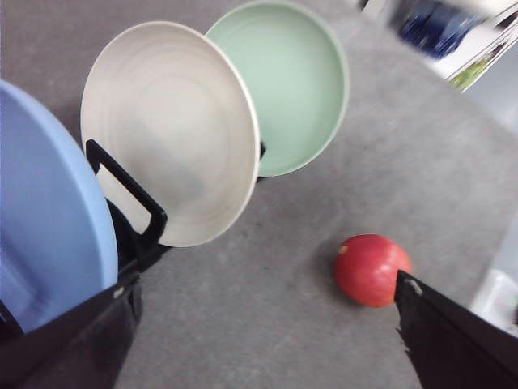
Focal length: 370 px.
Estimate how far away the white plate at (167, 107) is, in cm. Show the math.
Real size: about 21.1 cm
Edge pixels: (110, 43), (241, 211)
Size in pixels = sqrt((241 - 110)^2 + (211 - 43)^2) = 213 px
Distance from the camera = focal length * real size / size in pixels = 370 * 21.1 / 213 = 36.7 cm
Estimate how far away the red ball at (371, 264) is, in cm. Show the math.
Real size: about 8.0 cm
Edge pixels: (352, 297), (388, 238)
Size in pixels = sqrt((388 - 352)^2 + (297 - 238)^2) = 69 px
Distance from the camera = focal length * real size / size in pixels = 370 * 8.0 / 69 = 42.9 cm
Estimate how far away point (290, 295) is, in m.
0.454
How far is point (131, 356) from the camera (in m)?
0.345
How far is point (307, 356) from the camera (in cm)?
40.1
